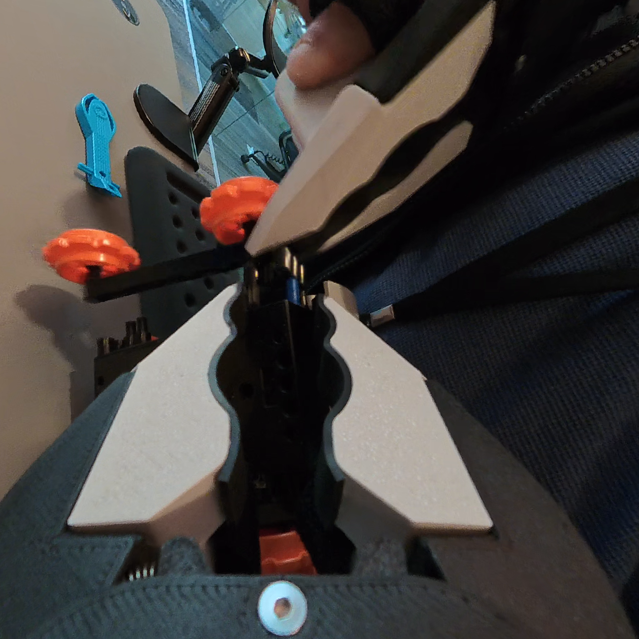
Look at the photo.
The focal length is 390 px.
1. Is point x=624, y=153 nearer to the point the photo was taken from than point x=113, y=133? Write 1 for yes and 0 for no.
1
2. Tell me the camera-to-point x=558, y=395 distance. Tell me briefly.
0.185 m, roughly.
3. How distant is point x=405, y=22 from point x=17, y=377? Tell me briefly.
Approximately 0.200 m.
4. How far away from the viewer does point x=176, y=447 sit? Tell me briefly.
That's 0.072 m.
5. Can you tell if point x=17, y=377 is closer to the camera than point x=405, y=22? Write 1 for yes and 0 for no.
0
